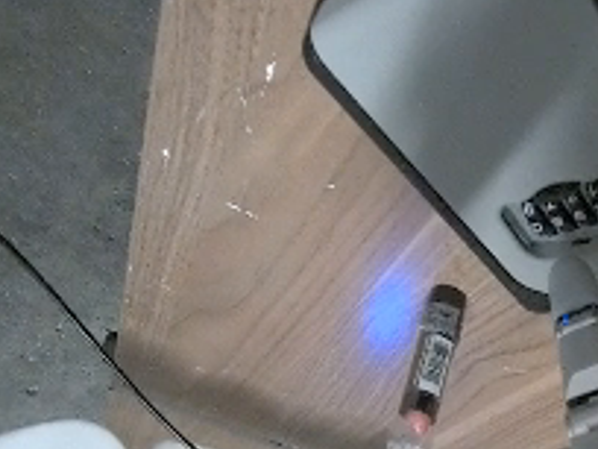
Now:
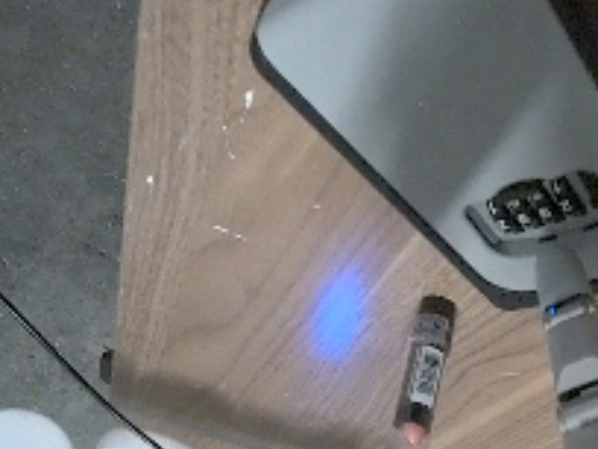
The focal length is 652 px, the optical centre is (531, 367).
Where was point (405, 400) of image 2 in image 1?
[412, 388]
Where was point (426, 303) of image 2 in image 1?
[437, 292]
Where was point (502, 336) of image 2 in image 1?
[511, 330]
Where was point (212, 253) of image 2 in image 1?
[223, 232]
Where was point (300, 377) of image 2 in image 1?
[305, 364]
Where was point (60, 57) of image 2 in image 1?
[77, 40]
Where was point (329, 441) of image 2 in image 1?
[333, 431]
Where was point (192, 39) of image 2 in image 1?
[215, 7]
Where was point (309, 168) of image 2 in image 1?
[326, 146]
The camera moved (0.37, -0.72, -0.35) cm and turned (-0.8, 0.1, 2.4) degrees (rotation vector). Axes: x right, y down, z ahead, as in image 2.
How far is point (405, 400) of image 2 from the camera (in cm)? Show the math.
Same point in image 1: (412, 388)
Lens distortion: small
Without the rotation = (412, 388) rotated by (0.8, -0.1, -2.4) degrees = (412, 384)
Shift in y = 384 - 400 = -16 px
Pixels from centre = 384 - 367 = 17 px
Depth = (focal length · move down - pixels from centre · move ahead) / shift = (652 · (-0.72) - 17 · (-0.35)) / (-16) = (-469.44 - (-5.95)) / (-16) = -463.49 / (-16) = 29.0 cm
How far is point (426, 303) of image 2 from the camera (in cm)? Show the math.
Same point in image 1: (437, 292)
Lens distortion: small, but non-square pixels can throw off triangulation
Depth by eye ≈ 31.5 cm
